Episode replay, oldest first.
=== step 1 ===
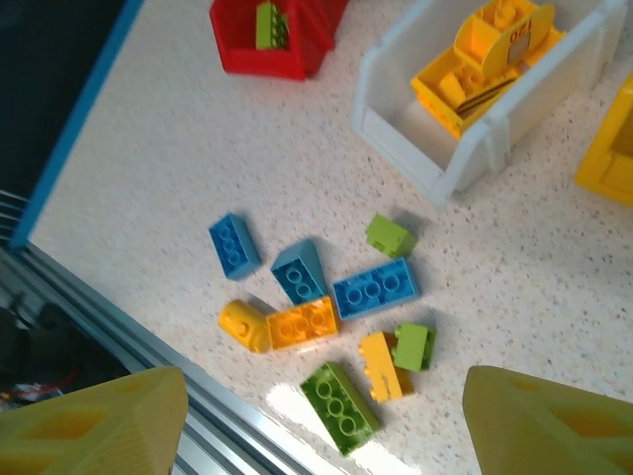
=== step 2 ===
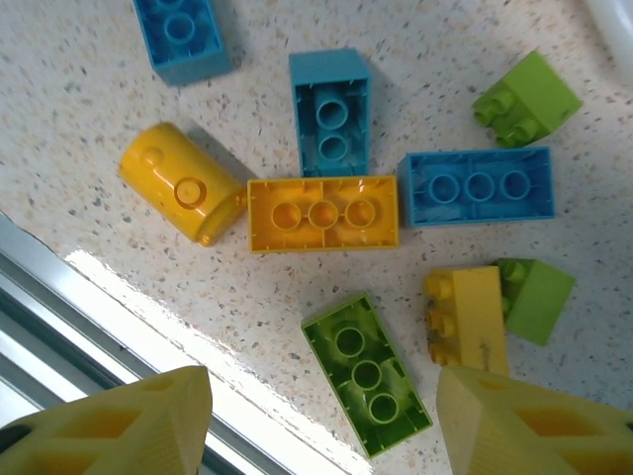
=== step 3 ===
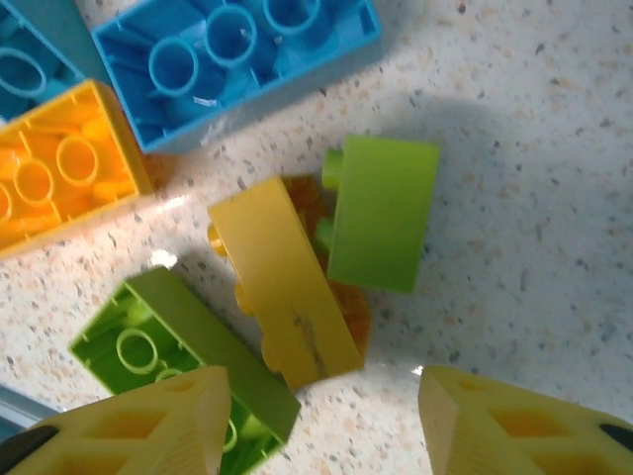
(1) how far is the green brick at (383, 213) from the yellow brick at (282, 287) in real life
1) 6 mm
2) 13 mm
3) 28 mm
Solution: 3
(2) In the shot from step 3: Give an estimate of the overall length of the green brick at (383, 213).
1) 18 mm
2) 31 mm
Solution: 2
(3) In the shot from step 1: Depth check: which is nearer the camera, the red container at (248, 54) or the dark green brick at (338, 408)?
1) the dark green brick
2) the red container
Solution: 1
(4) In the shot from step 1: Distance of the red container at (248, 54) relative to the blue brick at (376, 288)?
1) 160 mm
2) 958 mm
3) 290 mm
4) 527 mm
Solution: 3
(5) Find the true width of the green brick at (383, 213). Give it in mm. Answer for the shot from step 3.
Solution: 19 mm
